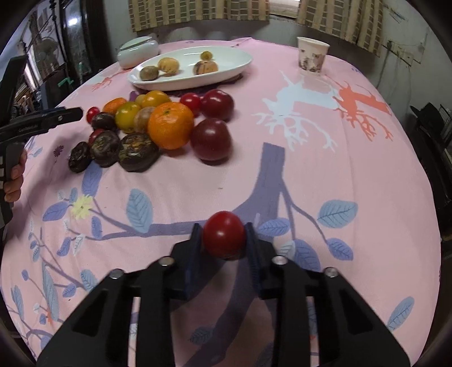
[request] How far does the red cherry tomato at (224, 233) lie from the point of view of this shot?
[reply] 103 mm.
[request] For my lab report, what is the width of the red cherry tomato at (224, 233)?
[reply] 28 mm.
